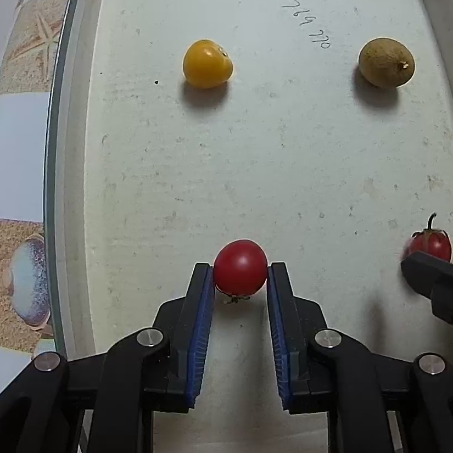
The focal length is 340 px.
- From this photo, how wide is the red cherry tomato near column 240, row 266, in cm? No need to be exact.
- 2 centimetres
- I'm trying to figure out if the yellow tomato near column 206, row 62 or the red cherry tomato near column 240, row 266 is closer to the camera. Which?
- the red cherry tomato
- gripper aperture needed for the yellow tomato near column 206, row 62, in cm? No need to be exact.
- 2 centimetres
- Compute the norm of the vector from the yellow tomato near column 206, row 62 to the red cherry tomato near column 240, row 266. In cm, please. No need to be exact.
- 9 centimetres
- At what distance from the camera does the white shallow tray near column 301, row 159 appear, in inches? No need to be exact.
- 6 inches
